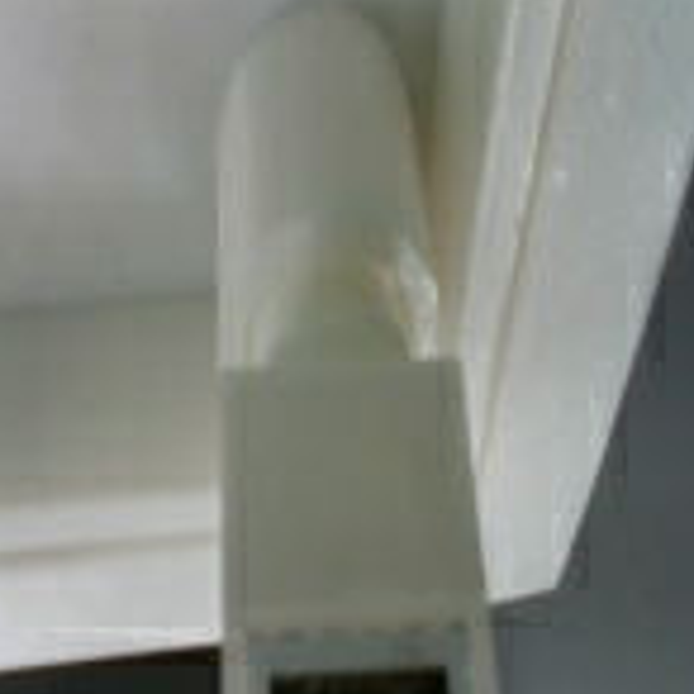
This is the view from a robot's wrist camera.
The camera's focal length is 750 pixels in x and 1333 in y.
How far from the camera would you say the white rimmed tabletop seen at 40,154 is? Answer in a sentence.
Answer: The white rimmed tabletop seen at 40,154 has a depth from the camera of 12.4 centimetres.
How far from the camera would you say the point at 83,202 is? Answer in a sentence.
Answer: The point at 83,202 has a depth from the camera of 13.0 centimetres.
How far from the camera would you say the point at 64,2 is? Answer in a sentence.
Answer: The point at 64,2 has a depth from the camera of 11.3 centimetres.
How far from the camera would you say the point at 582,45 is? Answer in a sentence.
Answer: The point at 582,45 has a depth from the camera of 9.3 centimetres.
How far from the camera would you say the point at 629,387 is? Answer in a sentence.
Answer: The point at 629,387 has a depth from the camera of 17.3 centimetres.
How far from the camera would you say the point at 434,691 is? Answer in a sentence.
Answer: The point at 434,691 has a depth from the camera of 8.6 centimetres.
